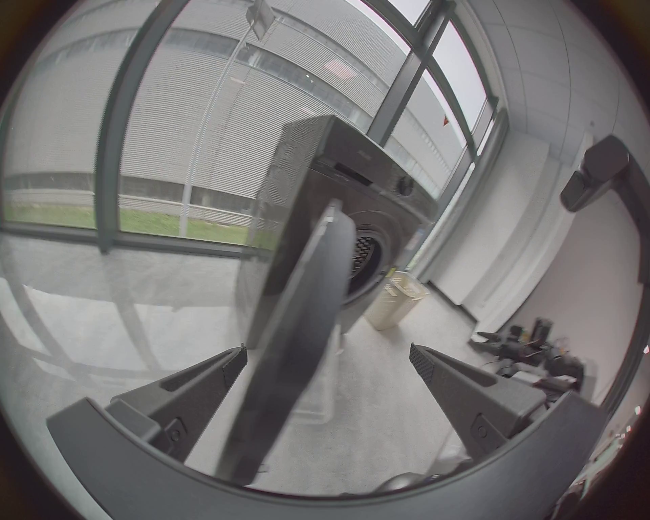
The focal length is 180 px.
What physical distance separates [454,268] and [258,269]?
2.719 meters

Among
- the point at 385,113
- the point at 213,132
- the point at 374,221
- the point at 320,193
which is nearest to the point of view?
the point at 320,193

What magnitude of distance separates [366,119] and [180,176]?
1241 millimetres

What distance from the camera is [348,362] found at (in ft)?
2.687

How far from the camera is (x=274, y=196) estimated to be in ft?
1.573

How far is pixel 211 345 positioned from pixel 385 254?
2.567ft

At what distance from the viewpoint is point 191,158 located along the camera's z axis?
2.331 ft

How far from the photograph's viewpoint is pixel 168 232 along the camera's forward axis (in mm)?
861

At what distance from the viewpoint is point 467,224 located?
205.0 centimetres

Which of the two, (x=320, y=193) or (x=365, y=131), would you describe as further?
(x=365, y=131)

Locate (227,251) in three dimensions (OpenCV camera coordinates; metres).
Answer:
(-0.645, -0.046, 1.067)

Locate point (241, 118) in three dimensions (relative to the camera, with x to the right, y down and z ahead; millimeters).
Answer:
(-439, -736, 710)

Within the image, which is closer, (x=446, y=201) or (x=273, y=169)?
(x=273, y=169)

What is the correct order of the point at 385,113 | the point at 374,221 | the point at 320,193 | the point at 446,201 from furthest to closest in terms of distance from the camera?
1. the point at 446,201
2. the point at 385,113
3. the point at 374,221
4. the point at 320,193

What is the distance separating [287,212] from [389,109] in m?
1.196

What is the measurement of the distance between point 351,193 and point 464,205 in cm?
233.5

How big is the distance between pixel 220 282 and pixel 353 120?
131.6 cm

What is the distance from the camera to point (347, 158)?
345 mm

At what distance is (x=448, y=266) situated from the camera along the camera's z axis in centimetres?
229.6

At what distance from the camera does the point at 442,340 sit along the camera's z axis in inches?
53.76

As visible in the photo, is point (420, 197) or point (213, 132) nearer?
point (420, 197)

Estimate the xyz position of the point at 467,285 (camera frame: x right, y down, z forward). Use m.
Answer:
(2.056, 0.383, 2.083)

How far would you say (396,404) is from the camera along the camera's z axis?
26.67 inches
